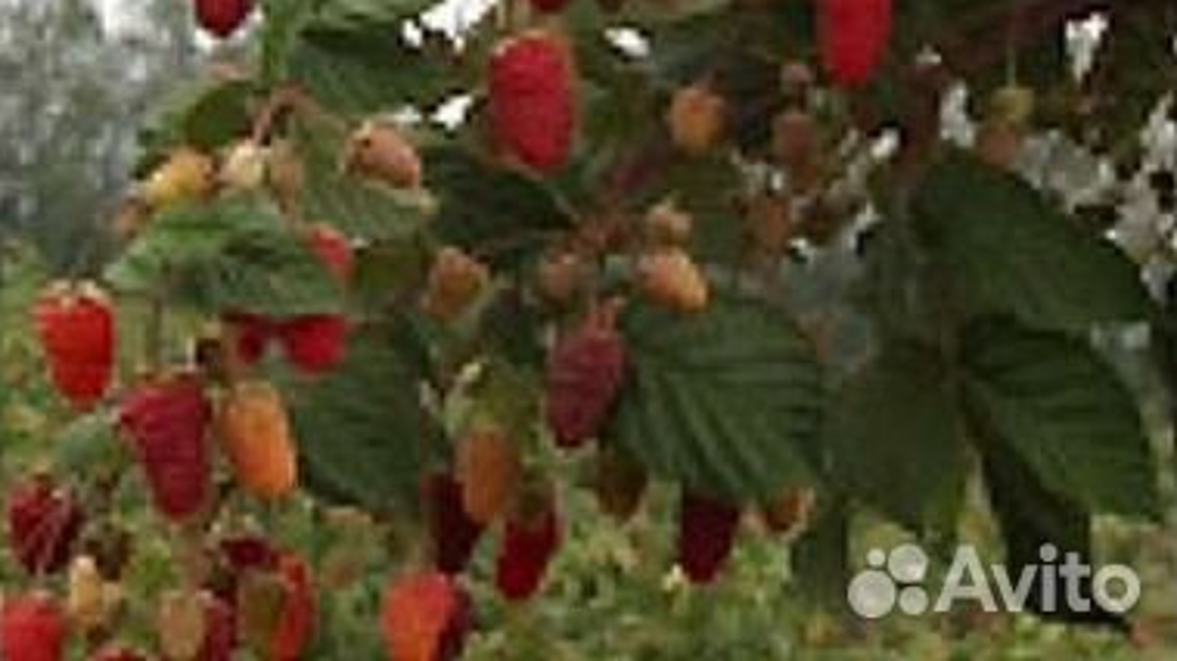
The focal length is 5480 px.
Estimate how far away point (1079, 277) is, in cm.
131.9
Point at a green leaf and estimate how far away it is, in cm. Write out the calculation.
Location: (1023, 252)
Edge pixels: (917, 193), (1141, 318)
Size in the image = sqrt((1141 - 917)^2 + (318 - 193)^2) = 257 px
True size ≈ 6.2 cm
Depth = focal length * true size / size in the image = 5480 * 6.2 / 257 = 132.2 cm
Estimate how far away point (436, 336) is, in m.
1.284
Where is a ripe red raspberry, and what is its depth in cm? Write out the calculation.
Location: (172, 442)
Edge pixels: (163, 380), (184, 519)
Size in the image = sqrt((184 - 163)^2 + (519 - 380)^2) = 141 px
True size ≈ 3.0 cm
Depth = focal length * true size / size in the image = 5480 * 3.0 / 141 = 116.6 cm
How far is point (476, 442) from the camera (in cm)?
123.9
